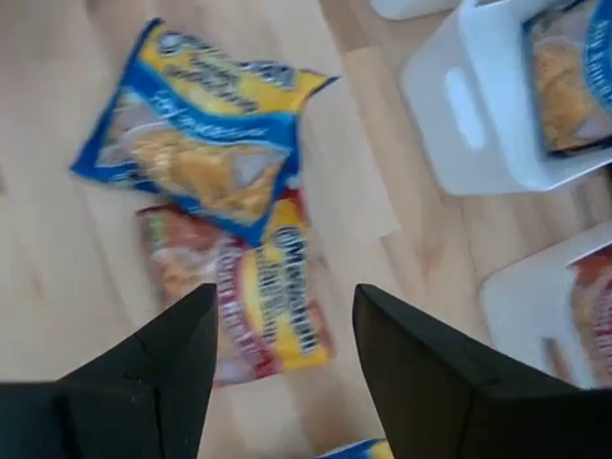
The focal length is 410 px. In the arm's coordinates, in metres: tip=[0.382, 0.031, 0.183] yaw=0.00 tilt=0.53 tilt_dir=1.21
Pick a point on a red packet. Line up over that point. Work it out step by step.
Red packet: at (256, 300)
Where the gripper would land: (211, 293)
Error right in the picture ≈ 0.025 m
Error up in the picture ≈ -0.004 m
Picture right, in the arm's axes = (cos(yaw), sin(yaw)) = (cos(0.00), sin(0.00)) = (1.000, 0.000)
Picture up, in the arm's axes = (-sin(yaw), cos(yaw)) = (0.000, 1.000)
Move = error right × picture right + error up × picture up = 0.025 × (1.000, 0.000) + (-0.004) × (0.000, 1.000) = (0.025, -0.004) m
Target = tip + move = (0.382, 0.031) + (0.025, -0.004) = (0.407, 0.027) m
Distance to move = √(0.025² + (-0.004)²) = 0.025 m
Already lined up (within 0.02 m)? 0.025 ≥ 0.02, so no
